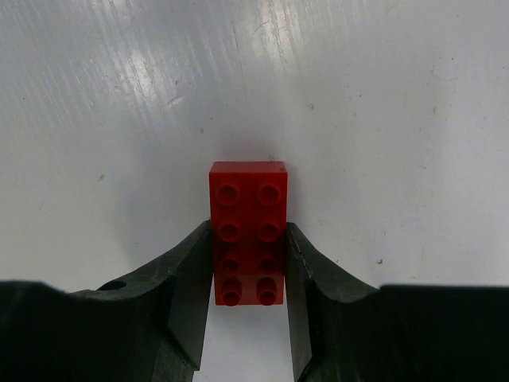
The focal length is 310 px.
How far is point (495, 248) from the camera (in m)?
0.16
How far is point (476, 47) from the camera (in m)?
0.13
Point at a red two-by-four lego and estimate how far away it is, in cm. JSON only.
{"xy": [247, 207], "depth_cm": 12.7}
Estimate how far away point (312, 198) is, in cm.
14.6
